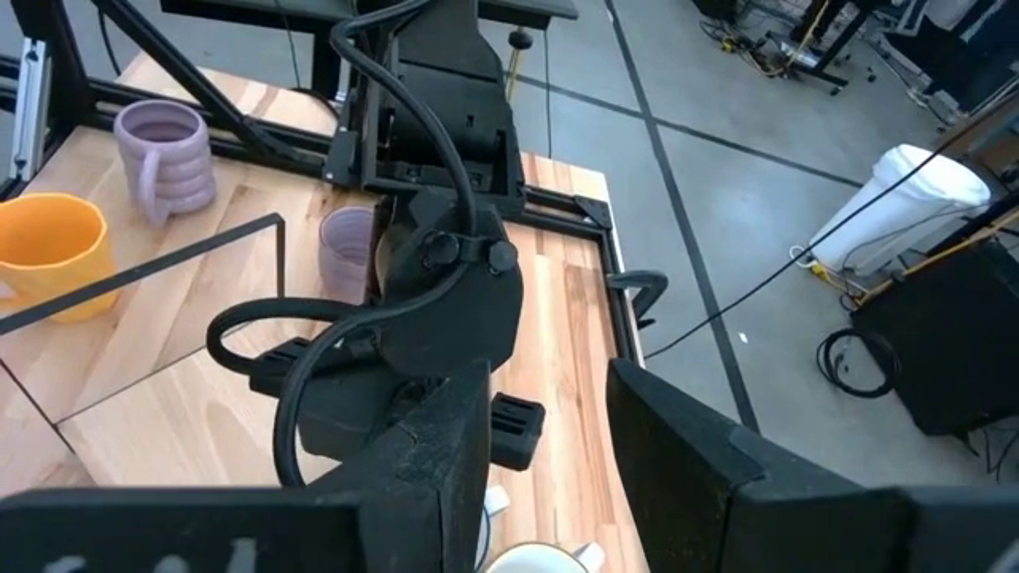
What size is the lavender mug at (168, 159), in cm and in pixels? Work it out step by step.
Physical size ≈ 12.3 cm
Edges: (152, 101), (183, 211)
Size in the image = √((183 - 152)² + (211 - 101)²) = 114 px
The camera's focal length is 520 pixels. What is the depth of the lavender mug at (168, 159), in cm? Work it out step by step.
Depth = focal length · physical size / size in the image = 520 · 12.3 / 114 = 56.1 cm
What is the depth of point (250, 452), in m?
0.442
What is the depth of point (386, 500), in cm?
4.0
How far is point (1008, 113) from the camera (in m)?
3.734
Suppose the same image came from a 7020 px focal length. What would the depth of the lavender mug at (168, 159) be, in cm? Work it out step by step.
Depth = focal length · physical size / size in the image = 7020 · 12.3 / 114 = 757.4 cm
